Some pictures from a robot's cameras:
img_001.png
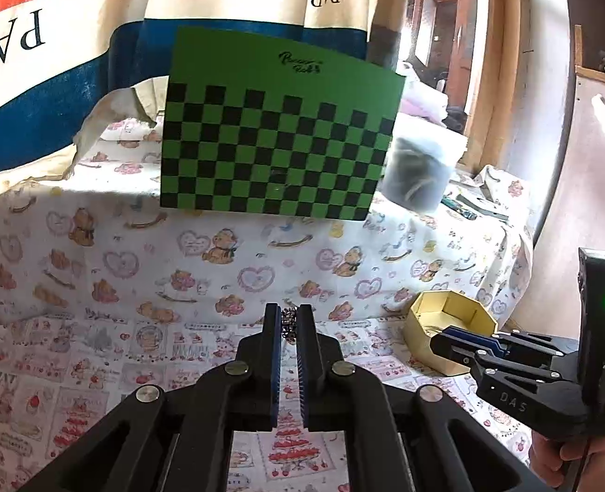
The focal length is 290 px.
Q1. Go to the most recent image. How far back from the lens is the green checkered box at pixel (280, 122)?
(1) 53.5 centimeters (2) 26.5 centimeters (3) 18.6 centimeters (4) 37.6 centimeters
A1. 3

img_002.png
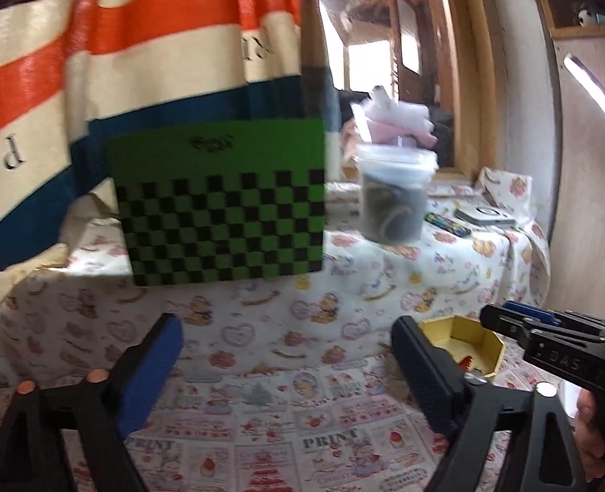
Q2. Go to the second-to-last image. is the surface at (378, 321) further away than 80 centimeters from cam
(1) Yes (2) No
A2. 2

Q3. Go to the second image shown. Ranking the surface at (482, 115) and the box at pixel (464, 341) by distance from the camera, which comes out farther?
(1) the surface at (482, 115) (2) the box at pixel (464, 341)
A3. 1

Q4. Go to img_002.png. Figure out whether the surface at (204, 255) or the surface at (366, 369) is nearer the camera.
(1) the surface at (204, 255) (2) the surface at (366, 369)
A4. 1

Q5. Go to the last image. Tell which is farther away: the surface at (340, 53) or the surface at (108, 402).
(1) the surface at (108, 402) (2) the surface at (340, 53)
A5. 2

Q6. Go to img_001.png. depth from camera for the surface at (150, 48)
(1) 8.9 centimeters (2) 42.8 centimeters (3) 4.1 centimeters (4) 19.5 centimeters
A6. 4

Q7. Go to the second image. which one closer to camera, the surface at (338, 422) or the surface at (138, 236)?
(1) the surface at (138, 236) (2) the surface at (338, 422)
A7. 1

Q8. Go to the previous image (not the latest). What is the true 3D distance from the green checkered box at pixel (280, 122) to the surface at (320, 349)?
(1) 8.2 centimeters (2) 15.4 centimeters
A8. 2

